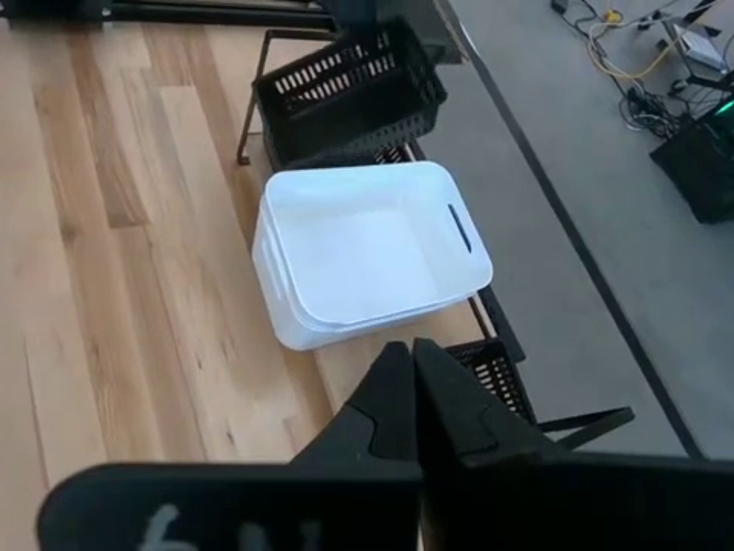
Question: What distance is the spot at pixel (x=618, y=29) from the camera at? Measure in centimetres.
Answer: Approximately 309.0 centimetres

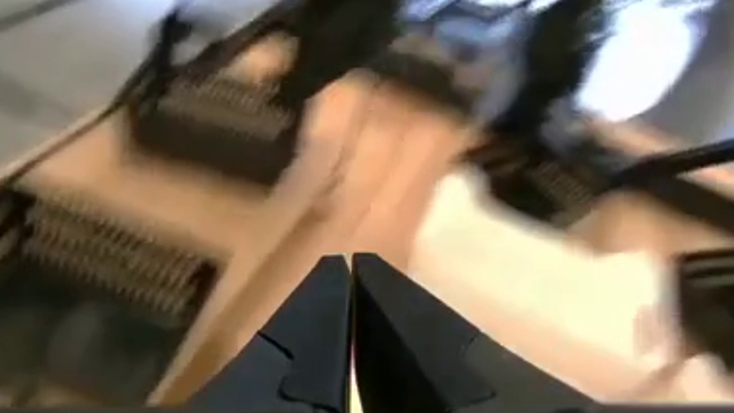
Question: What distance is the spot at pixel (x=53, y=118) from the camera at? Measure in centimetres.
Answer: Approximately 186.1 centimetres

